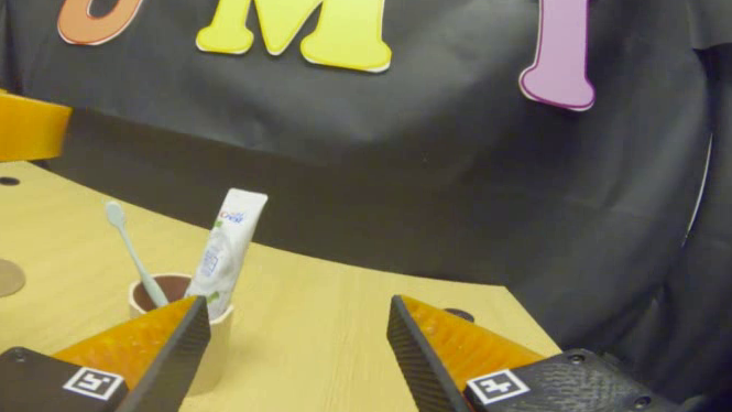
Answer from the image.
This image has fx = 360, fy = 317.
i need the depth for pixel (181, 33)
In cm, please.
Approximately 50.3 centimeters.
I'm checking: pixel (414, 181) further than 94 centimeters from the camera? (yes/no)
No
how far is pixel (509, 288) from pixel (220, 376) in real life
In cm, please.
Approximately 52.2 centimeters.
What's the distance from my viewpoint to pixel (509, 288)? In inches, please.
I'd say 24.0 inches.
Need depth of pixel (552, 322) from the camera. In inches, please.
About 23.6 inches.
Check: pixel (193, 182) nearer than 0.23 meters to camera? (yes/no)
No
